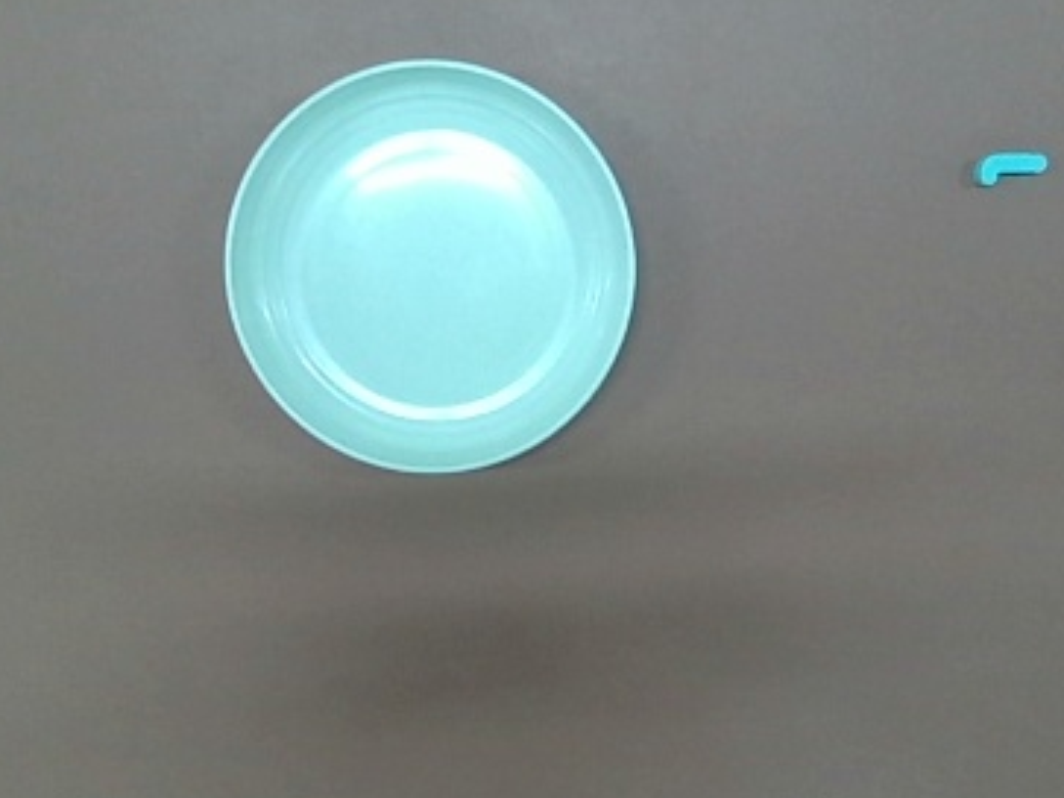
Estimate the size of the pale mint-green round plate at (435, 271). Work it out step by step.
Physical span ≈ 19.7 cm
Edge pixels: (430, 60), (430, 470)
Span in the image = 470 - 60 = 410 px
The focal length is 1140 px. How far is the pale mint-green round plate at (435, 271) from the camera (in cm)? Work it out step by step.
Distance from the camera = focal length × physical span / span in the image = 1140 × 19.7 / 410 = 54.8 cm
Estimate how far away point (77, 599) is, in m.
0.60
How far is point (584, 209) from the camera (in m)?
0.56
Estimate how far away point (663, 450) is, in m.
0.58
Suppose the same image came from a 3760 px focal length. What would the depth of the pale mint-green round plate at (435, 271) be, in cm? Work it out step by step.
Distance from the camera = focal length × physical span / span in the image = 3760 × 19.7 / 410 = 180.7 cm
